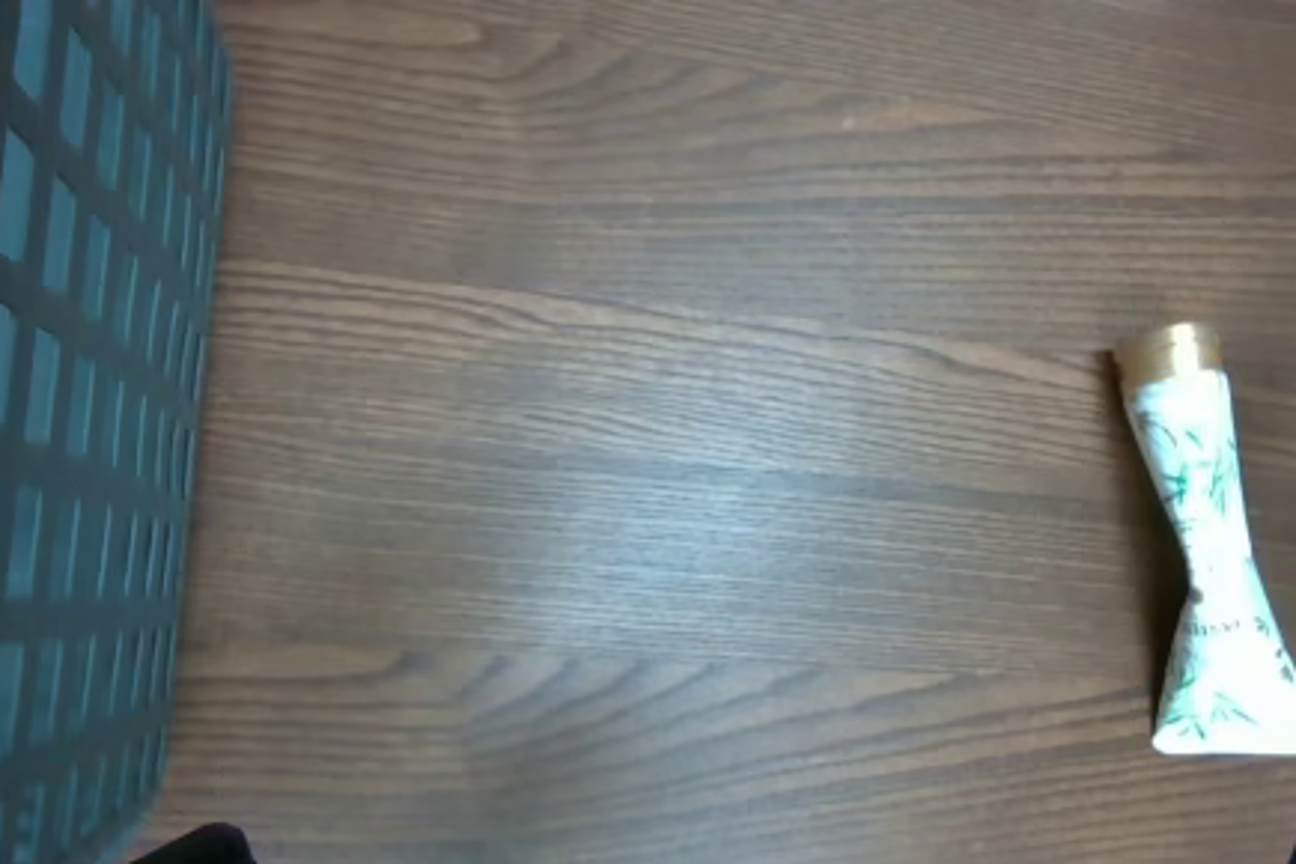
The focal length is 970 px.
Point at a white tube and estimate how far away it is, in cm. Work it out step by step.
Position in the image: (1234, 704)
Endpoints: (1129, 340), (1244, 753)
Apparent size = sqrt((1244 - 1129)^2 + (753 - 340)^2) = 429 px
Physical size ≈ 20.6 cm
Depth = focal length * physical size / apparent size = 970 * 20.6 / 429 = 46.6 cm
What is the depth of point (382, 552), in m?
0.416
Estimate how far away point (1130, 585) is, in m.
0.491
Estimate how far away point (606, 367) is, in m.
0.441
